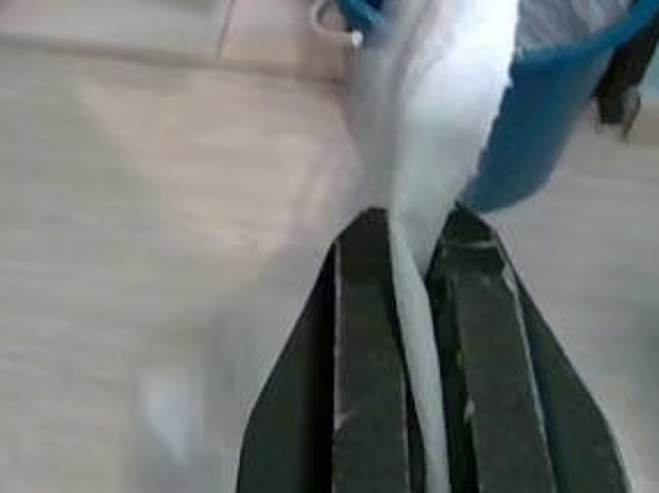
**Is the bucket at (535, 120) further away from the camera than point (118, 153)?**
nope

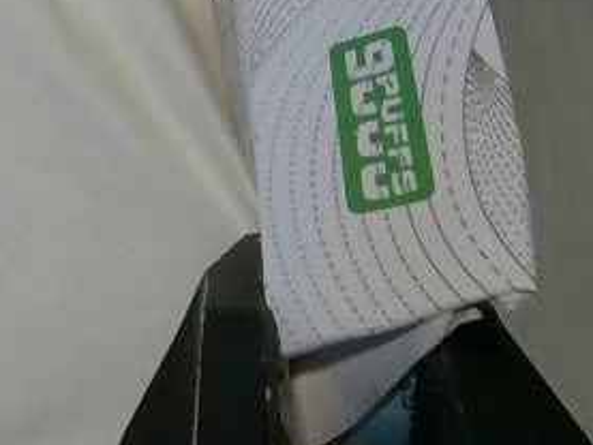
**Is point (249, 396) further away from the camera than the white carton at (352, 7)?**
nope

